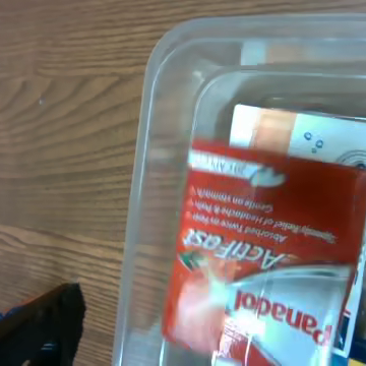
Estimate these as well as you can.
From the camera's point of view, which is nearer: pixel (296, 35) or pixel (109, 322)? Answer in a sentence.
Pixel (296, 35) is nearer.
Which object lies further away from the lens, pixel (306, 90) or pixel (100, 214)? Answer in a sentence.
The farther one is pixel (100, 214).
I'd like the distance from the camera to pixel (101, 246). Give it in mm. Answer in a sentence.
Pixel (101, 246) sits about 260 mm away.
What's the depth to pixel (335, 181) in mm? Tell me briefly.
Maybe 138 mm.
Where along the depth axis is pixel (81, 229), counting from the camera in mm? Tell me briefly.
Looks like 268 mm.
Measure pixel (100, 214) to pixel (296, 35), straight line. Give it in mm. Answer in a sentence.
I'd say 185 mm.
